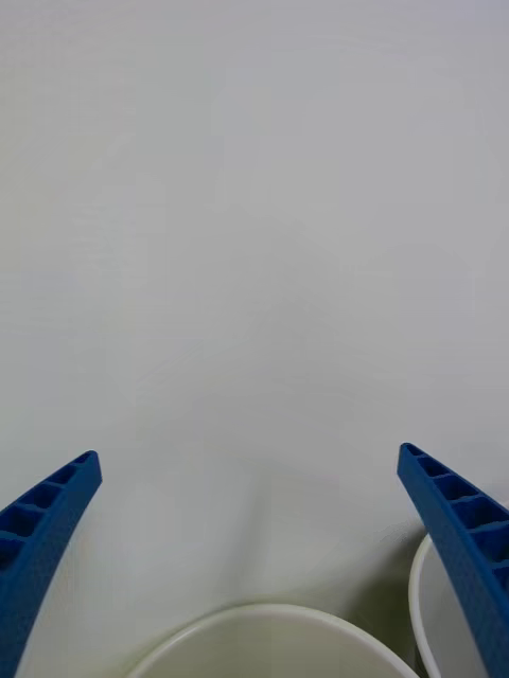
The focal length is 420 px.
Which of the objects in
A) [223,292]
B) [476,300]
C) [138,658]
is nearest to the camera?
[223,292]

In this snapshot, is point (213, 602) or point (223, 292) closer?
point (223, 292)

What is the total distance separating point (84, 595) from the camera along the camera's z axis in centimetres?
22.7

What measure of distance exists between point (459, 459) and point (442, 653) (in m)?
0.132

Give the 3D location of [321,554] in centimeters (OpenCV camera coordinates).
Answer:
(4.7, 14.5, 28.1)

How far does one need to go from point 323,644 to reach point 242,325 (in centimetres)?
20.6

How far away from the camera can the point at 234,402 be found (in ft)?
0.786

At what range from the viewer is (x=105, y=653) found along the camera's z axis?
23.7 centimetres

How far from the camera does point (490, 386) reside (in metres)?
0.307

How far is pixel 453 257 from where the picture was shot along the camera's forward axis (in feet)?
0.910

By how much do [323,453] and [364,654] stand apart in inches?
4.65

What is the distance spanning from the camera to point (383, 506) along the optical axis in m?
0.292

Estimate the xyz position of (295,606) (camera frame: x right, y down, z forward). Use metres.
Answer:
(0.028, 0.175, 0.271)

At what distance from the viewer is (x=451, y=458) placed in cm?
30.8

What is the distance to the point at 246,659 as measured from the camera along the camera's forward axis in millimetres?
267

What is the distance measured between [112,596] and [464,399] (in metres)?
0.263

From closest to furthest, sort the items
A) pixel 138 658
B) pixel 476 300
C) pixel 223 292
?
pixel 223 292, pixel 138 658, pixel 476 300

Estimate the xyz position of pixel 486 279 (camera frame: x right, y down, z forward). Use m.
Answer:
(0.163, -0.043, 0.289)

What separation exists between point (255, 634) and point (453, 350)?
229 mm

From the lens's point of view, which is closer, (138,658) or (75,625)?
(75,625)

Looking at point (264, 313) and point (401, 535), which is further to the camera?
point (401, 535)

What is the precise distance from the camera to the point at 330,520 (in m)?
0.279

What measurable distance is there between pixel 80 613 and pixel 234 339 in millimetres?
174
